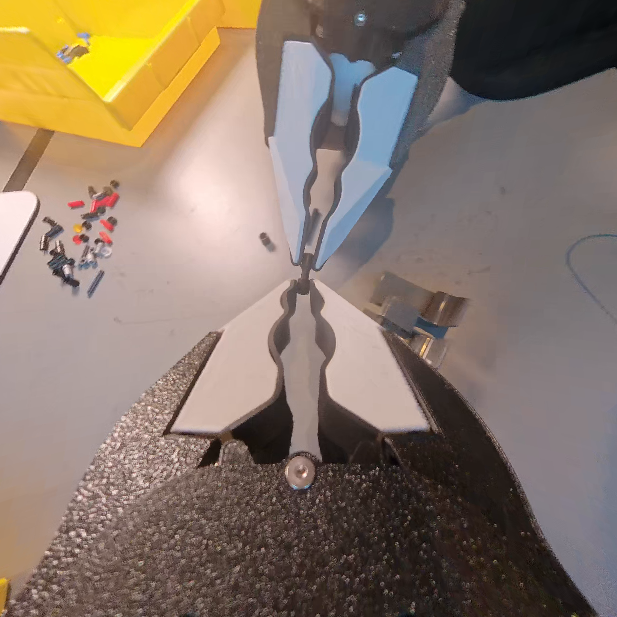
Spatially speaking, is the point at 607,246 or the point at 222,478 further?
the point at 607,246

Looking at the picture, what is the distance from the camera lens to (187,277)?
0.703 feet

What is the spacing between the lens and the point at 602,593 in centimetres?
11.5

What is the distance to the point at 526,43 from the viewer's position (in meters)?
0.212

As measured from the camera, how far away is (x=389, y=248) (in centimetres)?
19.3

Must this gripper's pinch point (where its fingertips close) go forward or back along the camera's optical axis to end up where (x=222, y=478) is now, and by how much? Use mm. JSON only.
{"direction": "back", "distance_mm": 102}

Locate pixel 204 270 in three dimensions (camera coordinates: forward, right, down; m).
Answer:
(0.214, -0.086, -0.031)

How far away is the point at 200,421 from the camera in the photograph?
2.58 inches

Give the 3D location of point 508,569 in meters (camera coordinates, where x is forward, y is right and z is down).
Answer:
(0.041, 0.031, 0.041)

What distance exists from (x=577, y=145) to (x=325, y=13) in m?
0.214

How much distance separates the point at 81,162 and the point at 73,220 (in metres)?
0.085

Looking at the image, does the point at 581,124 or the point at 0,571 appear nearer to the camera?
the point at 0,571

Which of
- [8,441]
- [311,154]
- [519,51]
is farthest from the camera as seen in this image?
[519,51]

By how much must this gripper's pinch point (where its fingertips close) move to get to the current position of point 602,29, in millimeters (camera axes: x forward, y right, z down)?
(53, 233, -207)

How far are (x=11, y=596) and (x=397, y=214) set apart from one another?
347mm

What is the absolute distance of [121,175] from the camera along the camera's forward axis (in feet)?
0.897

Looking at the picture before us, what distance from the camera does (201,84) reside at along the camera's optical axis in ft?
1.011

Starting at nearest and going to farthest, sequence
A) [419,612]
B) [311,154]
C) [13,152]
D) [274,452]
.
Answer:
[419,612] → [311,154] → [274,452] → [13,152]

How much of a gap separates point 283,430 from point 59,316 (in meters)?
0.217

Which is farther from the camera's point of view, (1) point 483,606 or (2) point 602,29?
(2) point 602,29

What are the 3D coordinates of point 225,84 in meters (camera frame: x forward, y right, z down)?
(0.300, -0.097, -0.260)

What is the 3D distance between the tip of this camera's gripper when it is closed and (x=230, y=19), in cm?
40.5

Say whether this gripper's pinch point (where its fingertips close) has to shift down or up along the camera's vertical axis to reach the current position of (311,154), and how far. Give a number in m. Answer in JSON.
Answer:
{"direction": "up", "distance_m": 0.063}

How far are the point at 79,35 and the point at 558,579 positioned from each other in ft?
2.280

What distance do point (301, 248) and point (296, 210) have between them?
0.80 inches

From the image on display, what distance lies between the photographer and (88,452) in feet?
0.576

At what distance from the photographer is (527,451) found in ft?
0.451
